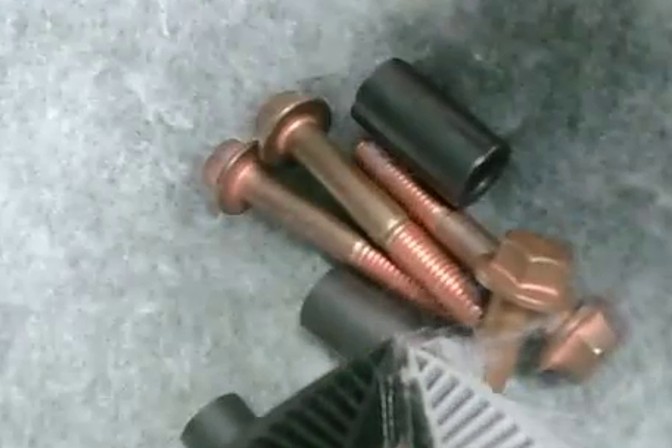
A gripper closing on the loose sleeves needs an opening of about 1.7 cm.
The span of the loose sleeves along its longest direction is 3.6 cm.
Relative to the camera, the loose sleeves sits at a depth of 13.9 cm.
